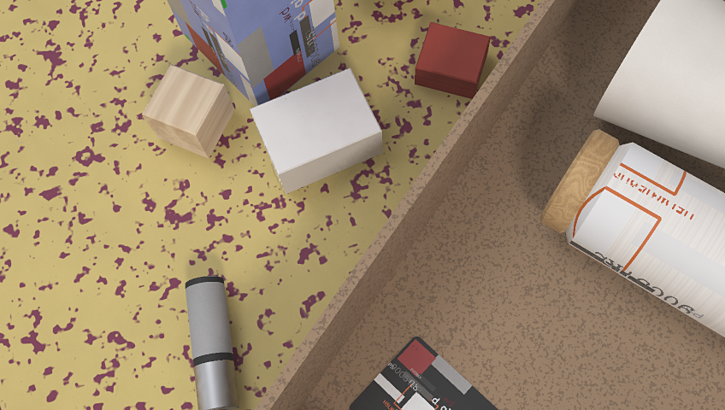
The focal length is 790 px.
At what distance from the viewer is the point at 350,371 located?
42.2 centimetres

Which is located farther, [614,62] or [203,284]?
[614,62]

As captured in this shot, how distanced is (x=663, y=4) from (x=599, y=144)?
0.075m

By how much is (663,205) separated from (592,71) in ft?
0.411

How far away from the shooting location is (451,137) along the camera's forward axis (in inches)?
15.26

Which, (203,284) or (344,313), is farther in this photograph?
(203,284)

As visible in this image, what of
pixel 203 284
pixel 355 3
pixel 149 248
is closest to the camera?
pixel 203 284

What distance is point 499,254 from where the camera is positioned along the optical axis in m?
0.441

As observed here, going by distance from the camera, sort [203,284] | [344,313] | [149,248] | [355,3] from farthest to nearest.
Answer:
[355,3], [149,248], [203,284], [344,313]

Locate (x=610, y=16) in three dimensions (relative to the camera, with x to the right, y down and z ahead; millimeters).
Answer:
(152, -116, 490)

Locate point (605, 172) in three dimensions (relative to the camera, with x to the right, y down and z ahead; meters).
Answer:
(0.120, -0.016, 0.392)

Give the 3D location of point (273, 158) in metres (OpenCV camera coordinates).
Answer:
(-0.049, -0.026, 0.436)

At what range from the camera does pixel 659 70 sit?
0.393 metres

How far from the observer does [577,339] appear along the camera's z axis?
423 mm

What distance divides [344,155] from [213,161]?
8.2cm

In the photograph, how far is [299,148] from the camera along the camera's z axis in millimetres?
437

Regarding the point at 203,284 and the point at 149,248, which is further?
the point at 149,248

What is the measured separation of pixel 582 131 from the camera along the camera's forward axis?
0.464m

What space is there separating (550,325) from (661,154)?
122 millimetres

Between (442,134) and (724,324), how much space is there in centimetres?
18.3

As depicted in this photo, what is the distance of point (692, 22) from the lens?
0.390 meters

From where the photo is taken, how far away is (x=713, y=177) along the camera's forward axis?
45.1cm

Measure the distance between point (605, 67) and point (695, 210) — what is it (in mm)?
130
